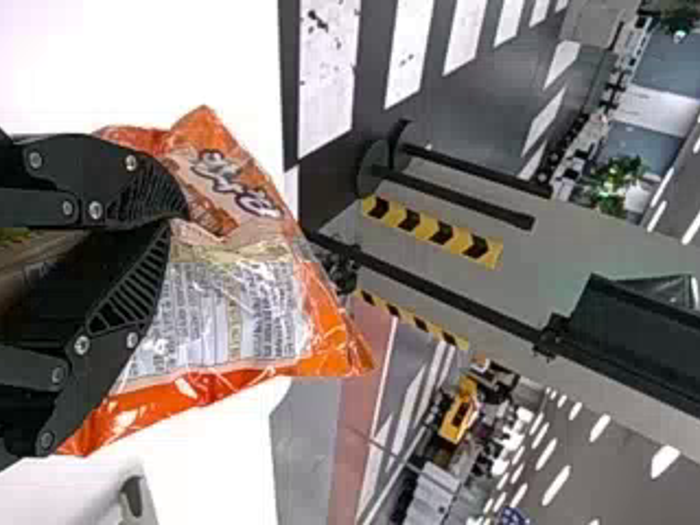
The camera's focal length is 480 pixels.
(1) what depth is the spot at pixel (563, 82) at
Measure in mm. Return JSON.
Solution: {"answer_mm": 7176}
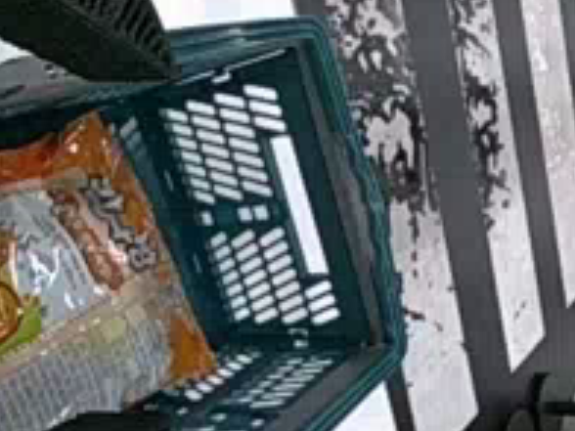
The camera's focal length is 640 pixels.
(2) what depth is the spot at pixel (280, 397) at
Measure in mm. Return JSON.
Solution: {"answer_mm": 357}
